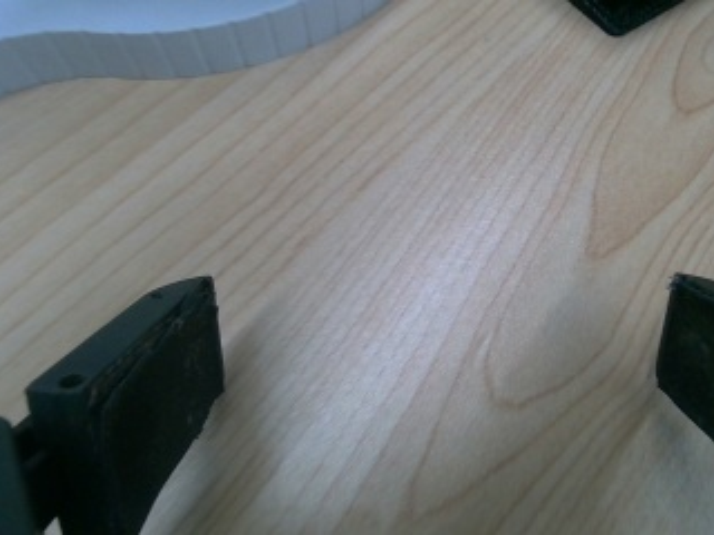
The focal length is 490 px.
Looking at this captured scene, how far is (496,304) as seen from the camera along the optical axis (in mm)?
104

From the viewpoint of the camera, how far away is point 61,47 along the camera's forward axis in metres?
0.14

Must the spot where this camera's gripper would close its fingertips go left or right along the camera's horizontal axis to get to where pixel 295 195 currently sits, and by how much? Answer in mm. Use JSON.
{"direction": "left", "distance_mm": 31}

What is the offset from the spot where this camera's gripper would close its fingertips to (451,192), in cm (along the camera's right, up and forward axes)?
(0.7, 2.6, 0.4)

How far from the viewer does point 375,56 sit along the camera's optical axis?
13.6cm

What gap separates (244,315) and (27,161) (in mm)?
72

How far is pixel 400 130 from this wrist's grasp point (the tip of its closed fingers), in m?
0.04

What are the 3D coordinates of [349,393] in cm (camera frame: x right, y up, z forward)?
(-0.1, -2.5, 9.8)

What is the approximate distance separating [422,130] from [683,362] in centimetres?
7.9

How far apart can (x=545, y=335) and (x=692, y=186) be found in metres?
0.06

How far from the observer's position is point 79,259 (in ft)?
0.37

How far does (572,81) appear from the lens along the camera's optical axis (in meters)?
0.13

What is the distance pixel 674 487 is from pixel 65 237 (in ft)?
0.46

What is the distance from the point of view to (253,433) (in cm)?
9.6

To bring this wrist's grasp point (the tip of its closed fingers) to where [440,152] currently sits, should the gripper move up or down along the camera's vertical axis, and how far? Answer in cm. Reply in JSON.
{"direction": "up", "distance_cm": 3.7}

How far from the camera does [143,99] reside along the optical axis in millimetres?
133

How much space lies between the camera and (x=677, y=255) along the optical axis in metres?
0.11

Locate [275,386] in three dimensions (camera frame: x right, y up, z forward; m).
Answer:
(-0.016, -0.024, 0.099)

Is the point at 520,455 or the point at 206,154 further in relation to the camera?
the point at 206,154

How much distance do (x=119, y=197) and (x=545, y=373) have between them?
0.11 metres

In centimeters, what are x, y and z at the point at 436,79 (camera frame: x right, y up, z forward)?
(2.2, 5.2, 13.2)

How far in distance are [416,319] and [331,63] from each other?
78 mm

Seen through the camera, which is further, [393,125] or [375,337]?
[393,125]

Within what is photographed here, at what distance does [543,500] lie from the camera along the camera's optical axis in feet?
0.29
